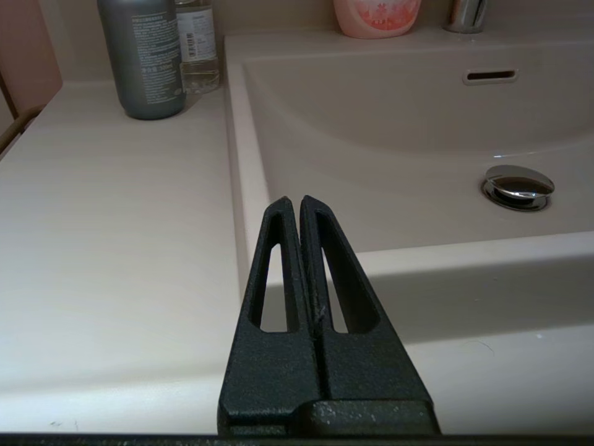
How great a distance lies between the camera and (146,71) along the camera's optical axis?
0.389 m

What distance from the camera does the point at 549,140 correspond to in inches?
20.73

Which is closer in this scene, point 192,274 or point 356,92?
point 192,274

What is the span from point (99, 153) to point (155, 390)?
26.0 cm

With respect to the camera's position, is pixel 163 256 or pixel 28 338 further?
pixel 163 256

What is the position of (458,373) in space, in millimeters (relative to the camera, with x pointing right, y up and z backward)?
(82, -77, -210)

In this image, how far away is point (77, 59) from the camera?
1.622ft

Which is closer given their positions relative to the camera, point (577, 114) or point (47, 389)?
point (47, 389)

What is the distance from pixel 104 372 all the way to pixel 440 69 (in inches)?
17.97

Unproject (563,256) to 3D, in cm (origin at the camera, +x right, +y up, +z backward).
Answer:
(12.7, -1.6, -20.3)

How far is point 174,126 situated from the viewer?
415mm

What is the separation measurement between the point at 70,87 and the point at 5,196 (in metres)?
0.247

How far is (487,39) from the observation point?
49.8 cm

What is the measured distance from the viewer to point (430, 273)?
194mm

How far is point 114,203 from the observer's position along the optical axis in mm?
309

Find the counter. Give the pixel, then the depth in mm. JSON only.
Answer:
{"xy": [68, 236], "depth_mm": 277}

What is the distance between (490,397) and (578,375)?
0.165 ft

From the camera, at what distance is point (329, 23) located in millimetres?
532
